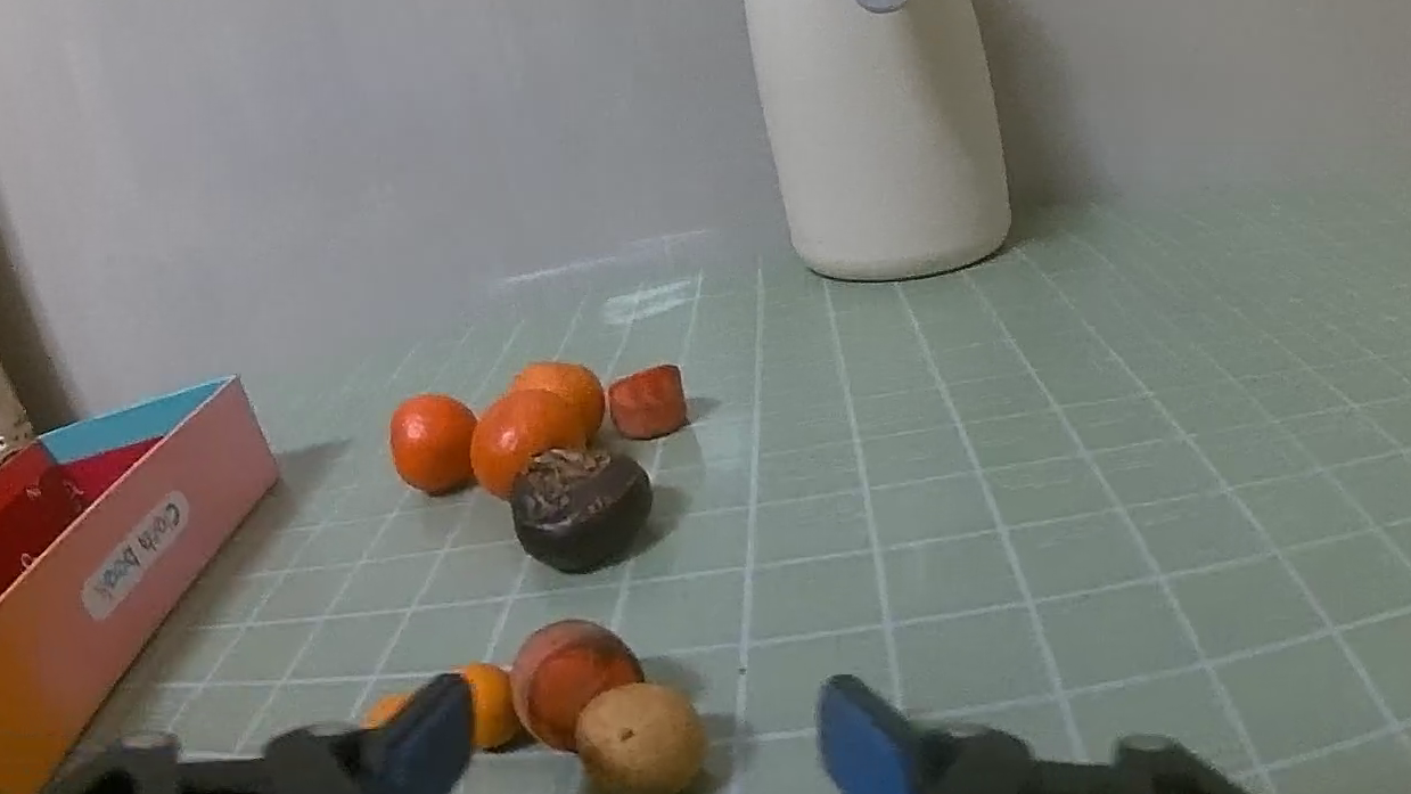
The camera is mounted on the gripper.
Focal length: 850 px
[INFO] the round brown fruit at (571, 661) distance from the white jug at (869, 54): 32.8 cm
[INFO] line length the dark brown fruit at (577, 506) to the tan round fruit at (641, 738): 10.3 cm
[INFO] the dark brown fruit at (577, 506) aperture needed: 4.2 cm
[INFO] closer to viewer the dark brown fruit at (577, 506) vs the tan round fruit at (641, 738): the tan round fruit
